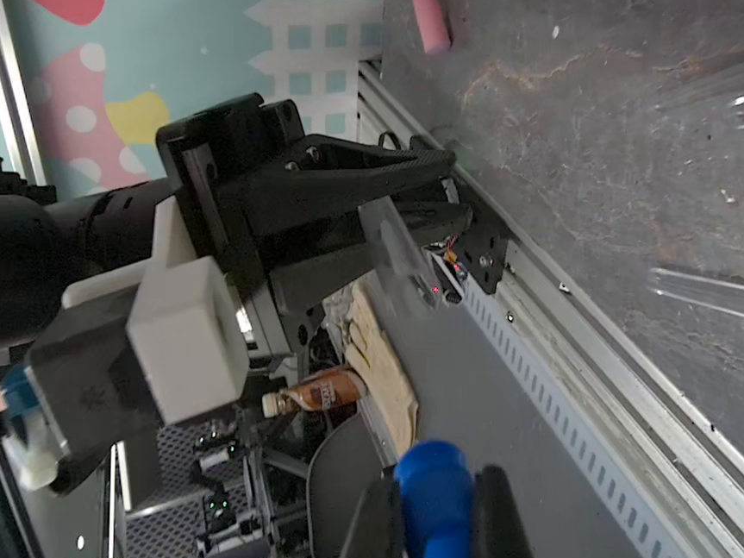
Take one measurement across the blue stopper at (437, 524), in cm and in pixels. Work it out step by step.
Physical size ~ 1.0 cm
Edges: (402, 530), (471, 519)
Size in pixels = sqrt((471 - 402)**2 + (530 - 519)**2) = 70 px
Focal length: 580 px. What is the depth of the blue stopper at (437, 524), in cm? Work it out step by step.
Distance from the camera = focal length * physical size / size in pixels = 580 * 1.0 / 70 = 8.3 cm
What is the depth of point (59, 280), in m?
0.23
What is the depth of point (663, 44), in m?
0.33
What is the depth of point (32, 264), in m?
0.22
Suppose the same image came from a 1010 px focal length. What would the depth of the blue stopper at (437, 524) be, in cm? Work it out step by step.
Distance from the camera = focal length * physical size / size in pixels = 1010 * 1.0 / 70 = 14.4 cm
